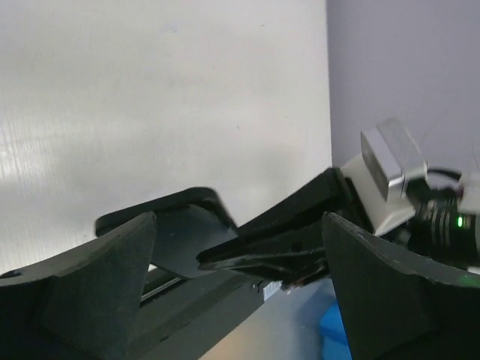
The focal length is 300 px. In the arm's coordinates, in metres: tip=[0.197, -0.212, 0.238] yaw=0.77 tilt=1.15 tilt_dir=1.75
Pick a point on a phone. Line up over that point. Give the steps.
Phone: pixel (180, 236)
Where the gripper would land: (200, 214)
Error right in the image ≈ 0.007 m (as if seen from straight overhead; perspective puts the point's pixel left of the landing spot)
Error up in the image ≈ -0.018 m
Image right, in the arm's axes = (cos(yaw), sin(yaw)) = (cos(0.77), sin(0.77)) = (0.718, 0.696)
Image up, in the arm's axes = (-sin(yaw), cos(yaw)) = (-0.696, 0.718)
Move = error right * image right + error up * image up = 0.007 * (0.718, 0.696) + (-0.018) * (-0.696, 0.718) = (0.018, -0.008) m
Goal = tip + move = (0.197, -0.212) + (0.018, -0.008) = (0.215, -0.220) m
Length of the move = sqrt(0.018^2 + (-0.008)^2) = 0.01970 m
Already lined up (within 0.02 m)? 0.01970 < 0.02, so yes
